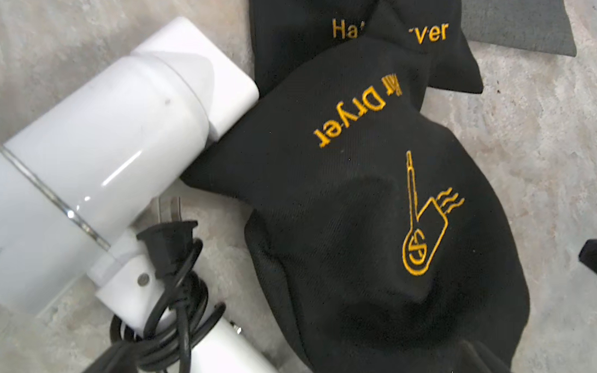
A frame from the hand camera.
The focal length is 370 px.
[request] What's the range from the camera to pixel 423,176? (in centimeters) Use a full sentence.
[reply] The camera sees pixel 423,176 at a depth of 22.3 cm.
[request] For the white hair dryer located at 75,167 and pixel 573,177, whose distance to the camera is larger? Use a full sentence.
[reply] Of the white hair dryer located at 75,167 and pixel 573,177, the one sitting further away is pixel 573,177.
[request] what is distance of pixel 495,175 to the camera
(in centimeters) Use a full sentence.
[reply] In camera coordinates, pixel 495,175 has a depth of 35.3 cm.
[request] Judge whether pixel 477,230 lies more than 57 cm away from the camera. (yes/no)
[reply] no
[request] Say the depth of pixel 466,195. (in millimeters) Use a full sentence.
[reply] Pixel 466,195 has a depth from the camera of 244 mm.
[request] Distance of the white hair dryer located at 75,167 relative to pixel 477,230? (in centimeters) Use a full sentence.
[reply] The straight-line distance between pixel 477,230 and the white hair dryer located at 75,167 is 22.3 cm.
